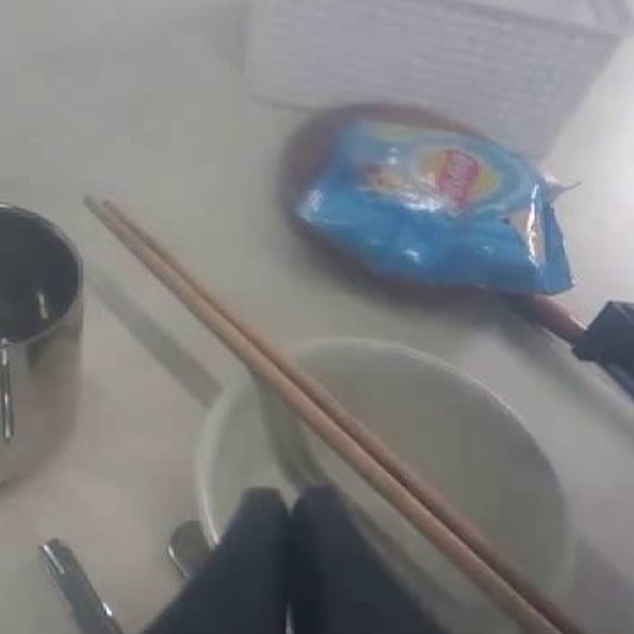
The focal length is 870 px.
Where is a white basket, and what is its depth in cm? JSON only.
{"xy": [496, 38], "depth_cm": 50.3}
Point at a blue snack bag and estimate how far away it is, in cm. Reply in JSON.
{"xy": [435, 206], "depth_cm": 42.5}
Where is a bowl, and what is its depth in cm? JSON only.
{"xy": [439, 420], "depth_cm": 36.6}
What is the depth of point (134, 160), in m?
0.501
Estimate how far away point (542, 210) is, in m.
0.434
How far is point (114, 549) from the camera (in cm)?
33.3
